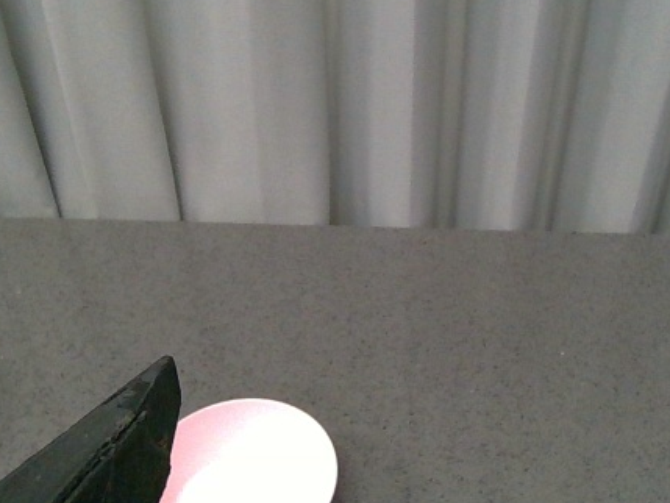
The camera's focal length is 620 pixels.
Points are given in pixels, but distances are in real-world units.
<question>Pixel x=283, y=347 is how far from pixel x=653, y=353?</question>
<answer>around 316 mm</answer>
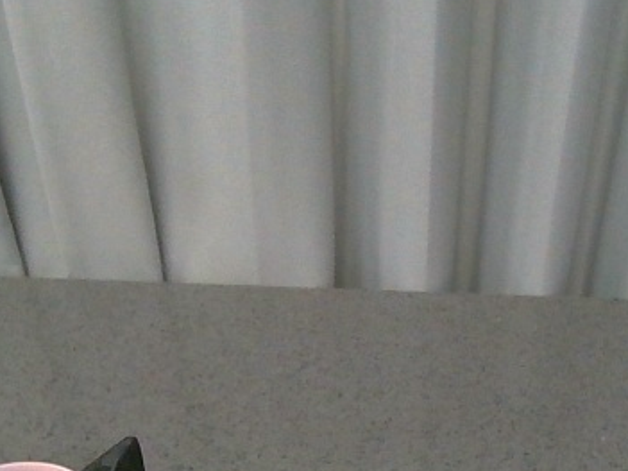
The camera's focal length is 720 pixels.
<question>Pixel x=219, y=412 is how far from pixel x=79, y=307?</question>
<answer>around 222 mm</answer>
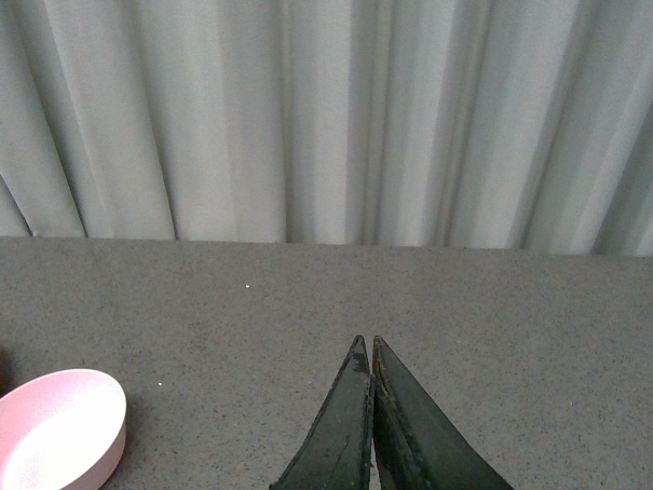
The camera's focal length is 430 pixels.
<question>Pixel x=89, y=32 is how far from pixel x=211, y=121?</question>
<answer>around 164 mm</answer>
